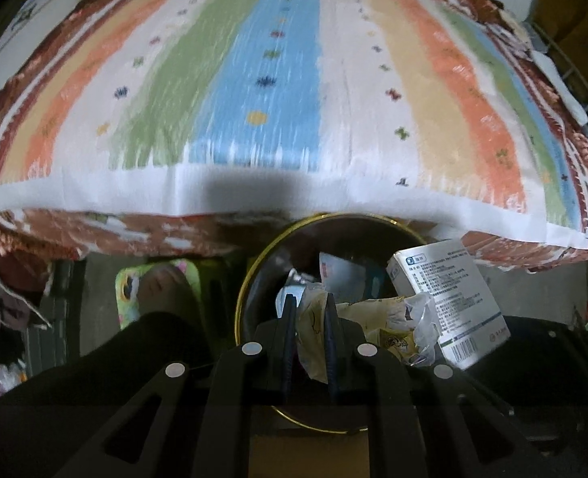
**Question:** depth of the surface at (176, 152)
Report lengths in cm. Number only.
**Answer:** 20.2

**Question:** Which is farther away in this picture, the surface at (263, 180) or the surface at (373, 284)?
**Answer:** surface at (373, 284)

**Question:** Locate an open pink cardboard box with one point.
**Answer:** not in view

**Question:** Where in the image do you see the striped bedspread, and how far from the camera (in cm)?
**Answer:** (264, 97), 22.2 centimetres

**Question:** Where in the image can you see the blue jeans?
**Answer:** can't see any blue jeans

